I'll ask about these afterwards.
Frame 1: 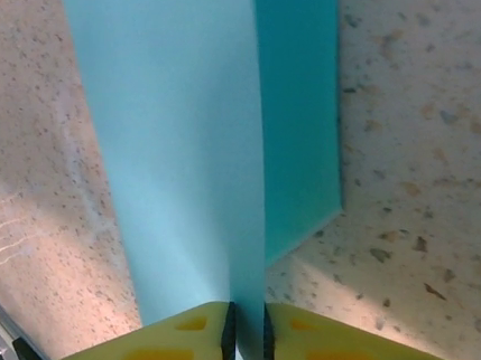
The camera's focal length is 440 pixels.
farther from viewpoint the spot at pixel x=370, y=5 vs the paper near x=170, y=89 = paper near x=170, y=89
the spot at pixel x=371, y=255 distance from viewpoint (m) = 0.09
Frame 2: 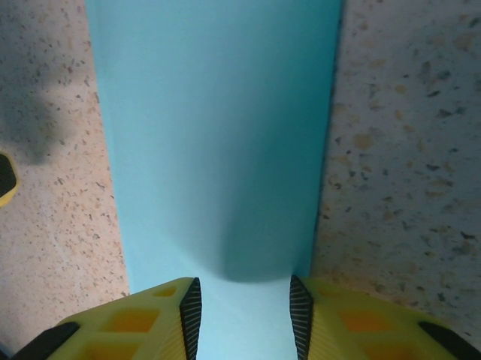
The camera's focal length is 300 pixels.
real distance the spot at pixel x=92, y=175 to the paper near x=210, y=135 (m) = 0.08
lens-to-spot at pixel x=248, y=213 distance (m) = 0.10
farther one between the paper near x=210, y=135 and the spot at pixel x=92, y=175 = spot at pixel x=92, y=175
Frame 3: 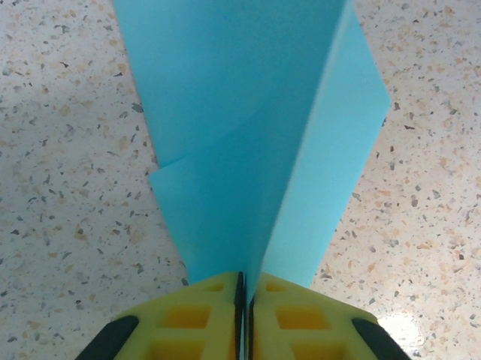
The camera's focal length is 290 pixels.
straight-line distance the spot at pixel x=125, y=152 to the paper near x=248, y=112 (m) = 0.05
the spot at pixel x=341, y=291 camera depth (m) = 0.11
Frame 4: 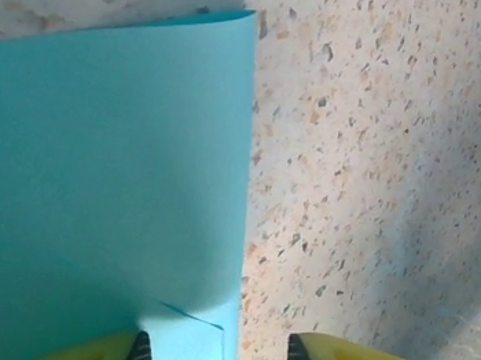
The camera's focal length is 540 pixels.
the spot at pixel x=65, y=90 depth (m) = 0.07
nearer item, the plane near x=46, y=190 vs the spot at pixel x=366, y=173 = plane near x=46, y=190
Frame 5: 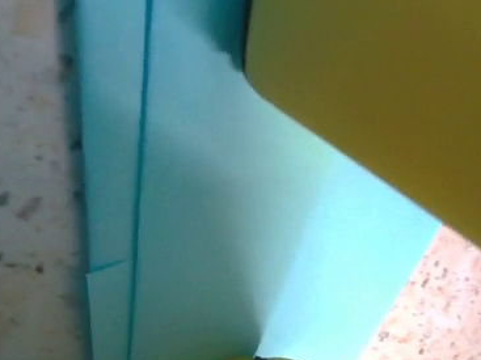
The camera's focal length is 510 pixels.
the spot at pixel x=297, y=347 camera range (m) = 0.10
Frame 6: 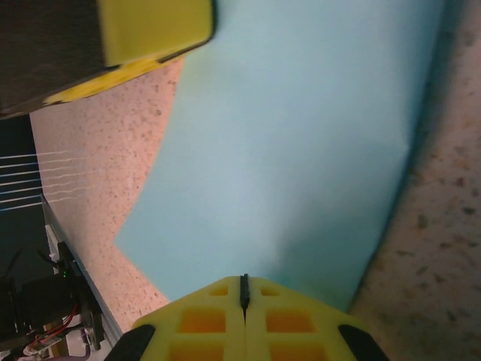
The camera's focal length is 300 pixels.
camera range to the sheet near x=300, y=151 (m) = 0.09
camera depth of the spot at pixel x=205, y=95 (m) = 0.12
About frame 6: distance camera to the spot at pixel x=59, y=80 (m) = 0.08
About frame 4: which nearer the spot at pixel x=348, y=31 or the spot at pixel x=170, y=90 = spot at pixel x=170, y=90
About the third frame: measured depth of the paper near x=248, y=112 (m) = 0.11
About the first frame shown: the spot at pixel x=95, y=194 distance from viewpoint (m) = 0.18
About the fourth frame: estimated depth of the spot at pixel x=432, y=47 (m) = 0.14
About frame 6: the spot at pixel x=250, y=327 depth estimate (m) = 0.06
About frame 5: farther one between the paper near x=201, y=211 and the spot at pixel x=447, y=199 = paper near x=201, y=211
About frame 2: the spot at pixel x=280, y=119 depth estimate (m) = 0.08
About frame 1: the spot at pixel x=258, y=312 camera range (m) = 0.09
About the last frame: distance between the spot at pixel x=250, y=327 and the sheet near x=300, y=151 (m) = 0.05
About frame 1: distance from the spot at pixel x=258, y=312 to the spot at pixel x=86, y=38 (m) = 0.10
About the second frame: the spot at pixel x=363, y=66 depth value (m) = 0.07
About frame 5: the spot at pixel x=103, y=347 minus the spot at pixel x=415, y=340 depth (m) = -0.07
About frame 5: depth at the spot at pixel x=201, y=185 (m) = 0.07
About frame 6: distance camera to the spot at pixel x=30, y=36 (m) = 0.08
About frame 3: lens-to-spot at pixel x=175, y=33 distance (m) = 0.12
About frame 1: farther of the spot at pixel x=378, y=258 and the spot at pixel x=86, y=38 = spot at pixel x=86, y=38
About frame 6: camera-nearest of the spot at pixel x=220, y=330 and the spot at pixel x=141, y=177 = spot at pixel x=220, y=330
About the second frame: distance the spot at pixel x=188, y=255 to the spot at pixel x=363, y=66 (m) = 0.10
